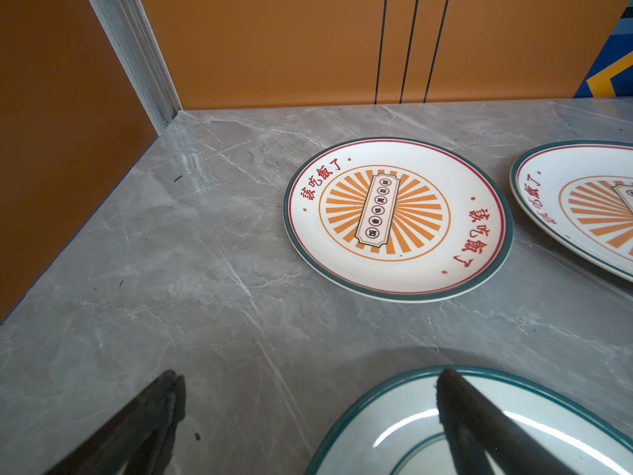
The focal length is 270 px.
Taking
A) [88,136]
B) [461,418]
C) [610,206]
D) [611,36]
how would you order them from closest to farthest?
[461,418] < [610,206] < [88,136] < [611,36]

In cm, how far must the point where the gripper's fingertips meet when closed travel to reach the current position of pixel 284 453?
7.3

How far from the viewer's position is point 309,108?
379 mm

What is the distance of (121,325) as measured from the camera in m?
0.189

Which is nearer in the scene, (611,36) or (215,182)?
(215,182)

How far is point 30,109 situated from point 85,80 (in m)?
0.081

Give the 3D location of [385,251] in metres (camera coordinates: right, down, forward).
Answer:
(0.054, 0.010, 0.213)

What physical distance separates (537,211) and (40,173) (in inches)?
16.93

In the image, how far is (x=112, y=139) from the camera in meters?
0.317

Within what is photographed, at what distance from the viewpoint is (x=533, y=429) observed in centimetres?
13.4

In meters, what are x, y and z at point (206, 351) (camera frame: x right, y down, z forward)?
(-0.073, 0.070, 0.174)

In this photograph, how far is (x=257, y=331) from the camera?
181 millimetres

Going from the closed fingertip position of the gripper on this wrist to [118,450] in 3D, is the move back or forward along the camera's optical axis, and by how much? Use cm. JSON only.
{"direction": "back", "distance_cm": 3.5}

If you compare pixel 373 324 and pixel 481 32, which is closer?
pixel 373 324

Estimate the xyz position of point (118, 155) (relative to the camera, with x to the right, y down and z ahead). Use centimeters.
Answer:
(-24.7, -9.5, 32.3)

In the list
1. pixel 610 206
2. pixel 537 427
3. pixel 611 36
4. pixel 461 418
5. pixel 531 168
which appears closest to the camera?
pixel 461 418

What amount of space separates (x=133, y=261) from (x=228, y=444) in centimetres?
16.1

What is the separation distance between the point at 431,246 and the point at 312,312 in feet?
0.350

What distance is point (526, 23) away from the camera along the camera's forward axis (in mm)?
335

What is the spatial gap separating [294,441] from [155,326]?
0.394ft

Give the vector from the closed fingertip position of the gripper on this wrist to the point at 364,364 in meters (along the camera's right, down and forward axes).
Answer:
(0.033, 0.023, 0.070)

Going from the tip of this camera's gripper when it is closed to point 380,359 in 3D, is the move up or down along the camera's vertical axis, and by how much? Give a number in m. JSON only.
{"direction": "down", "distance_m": 0.021}

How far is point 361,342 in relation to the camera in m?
0.173

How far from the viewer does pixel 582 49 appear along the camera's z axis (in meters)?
0.350

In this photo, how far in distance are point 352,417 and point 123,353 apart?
0.507 ft

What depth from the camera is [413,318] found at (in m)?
0.182

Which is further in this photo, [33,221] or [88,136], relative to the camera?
[88,136]
